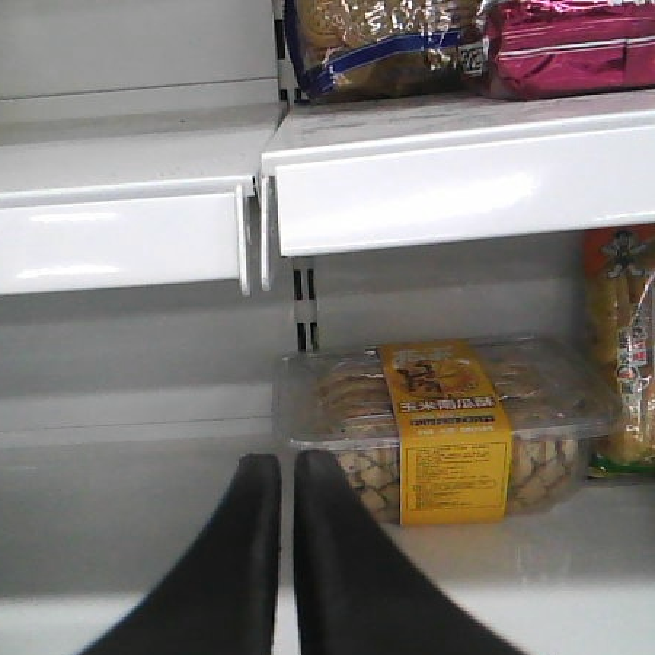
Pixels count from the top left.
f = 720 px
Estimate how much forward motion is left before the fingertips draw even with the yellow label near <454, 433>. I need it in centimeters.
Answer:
31.3 cm
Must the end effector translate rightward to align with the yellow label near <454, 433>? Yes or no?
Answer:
yes
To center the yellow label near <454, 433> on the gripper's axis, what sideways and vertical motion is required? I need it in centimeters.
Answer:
right by 11.7 cm, down by 16.6 cm
